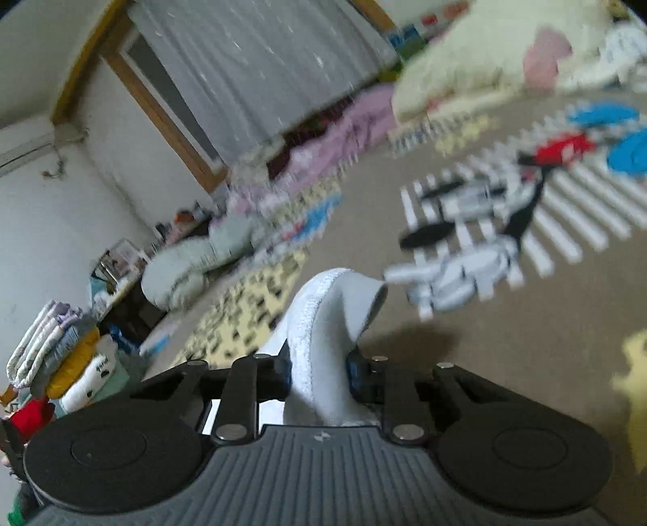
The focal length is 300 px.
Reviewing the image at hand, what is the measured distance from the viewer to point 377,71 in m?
1.18

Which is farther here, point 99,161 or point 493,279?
point 99,161

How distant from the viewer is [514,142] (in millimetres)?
311

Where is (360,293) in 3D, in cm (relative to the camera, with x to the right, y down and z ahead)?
(1.7, 0.9, 12.7)

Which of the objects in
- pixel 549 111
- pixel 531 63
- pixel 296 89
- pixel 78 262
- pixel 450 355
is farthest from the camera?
pixel 78 262

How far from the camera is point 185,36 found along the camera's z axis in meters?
1.21

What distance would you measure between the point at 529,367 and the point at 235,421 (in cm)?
13.8

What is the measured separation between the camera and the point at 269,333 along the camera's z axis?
0.34m

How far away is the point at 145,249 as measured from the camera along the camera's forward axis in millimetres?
1841

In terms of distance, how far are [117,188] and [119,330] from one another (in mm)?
1316

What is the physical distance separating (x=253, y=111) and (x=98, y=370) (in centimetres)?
143.7

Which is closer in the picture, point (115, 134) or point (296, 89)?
point (296, 89)

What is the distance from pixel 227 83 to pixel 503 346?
173.4 centimetres

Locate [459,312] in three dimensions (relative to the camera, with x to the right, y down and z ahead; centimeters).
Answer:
(9.3, 2.6, 18.4)

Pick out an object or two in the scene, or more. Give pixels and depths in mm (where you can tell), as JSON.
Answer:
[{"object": "printed floor mat", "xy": [506, 332], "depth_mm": 146}, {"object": "curtained window", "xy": [263, 65]}]

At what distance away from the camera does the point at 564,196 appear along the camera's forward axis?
7.15 inches

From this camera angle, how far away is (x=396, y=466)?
4.6 cm

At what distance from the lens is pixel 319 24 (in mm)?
1082
